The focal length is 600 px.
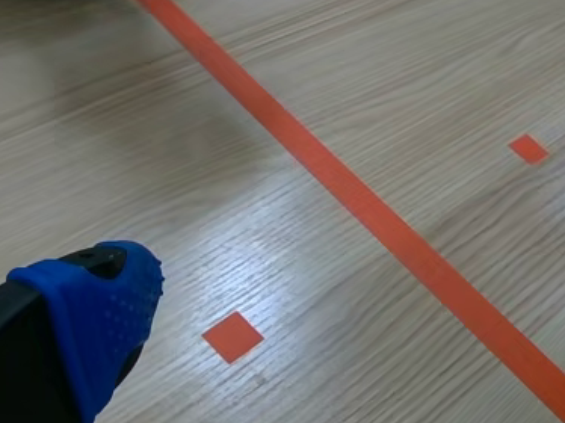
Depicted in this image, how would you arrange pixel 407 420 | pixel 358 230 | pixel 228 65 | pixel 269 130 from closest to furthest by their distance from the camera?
pixel 407 420 < pixel 358 230 < pixel 269 130 < pixel 228 65

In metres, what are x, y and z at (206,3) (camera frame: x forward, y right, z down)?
(0.430, -0.052, -0.145)

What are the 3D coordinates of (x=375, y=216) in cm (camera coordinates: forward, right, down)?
(31.5, 5.0, 0.3)

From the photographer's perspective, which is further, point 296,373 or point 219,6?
point 219,6

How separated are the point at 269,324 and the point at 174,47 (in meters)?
0.210

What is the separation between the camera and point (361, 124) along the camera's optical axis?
0.360m

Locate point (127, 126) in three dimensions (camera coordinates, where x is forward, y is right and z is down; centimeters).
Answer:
(35.0, -8.7, -4.8)

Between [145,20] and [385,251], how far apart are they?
0.235m

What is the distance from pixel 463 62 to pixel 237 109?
0.528ft

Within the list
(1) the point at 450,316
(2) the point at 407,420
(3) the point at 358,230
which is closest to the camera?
(2) the point at 407,420

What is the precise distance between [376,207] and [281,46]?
0.483 ft

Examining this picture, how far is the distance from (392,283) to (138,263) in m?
0.204

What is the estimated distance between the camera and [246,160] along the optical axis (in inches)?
13.27

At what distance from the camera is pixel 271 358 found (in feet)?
0.861

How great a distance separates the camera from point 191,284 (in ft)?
0.936

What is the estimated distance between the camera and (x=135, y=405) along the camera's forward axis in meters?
0.248

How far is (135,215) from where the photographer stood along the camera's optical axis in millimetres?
310

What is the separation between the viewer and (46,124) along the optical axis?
34.8cm

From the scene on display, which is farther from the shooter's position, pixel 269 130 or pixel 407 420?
pixel 269 130

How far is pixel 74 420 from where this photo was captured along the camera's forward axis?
9.2 centimetres

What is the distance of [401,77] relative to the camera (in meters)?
0.390

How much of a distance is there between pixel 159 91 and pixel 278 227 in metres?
0.124
